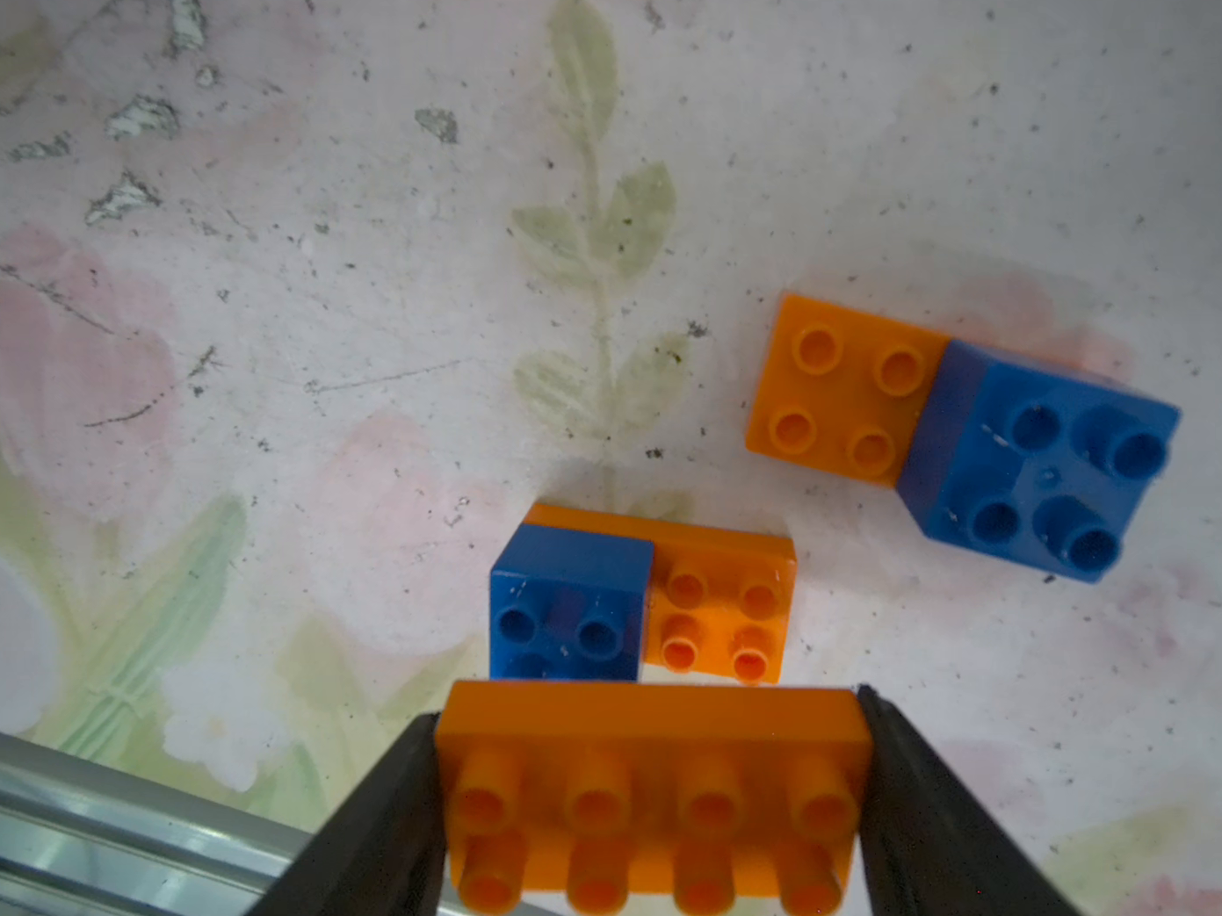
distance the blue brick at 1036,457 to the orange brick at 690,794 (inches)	2.8
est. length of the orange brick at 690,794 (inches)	2.3
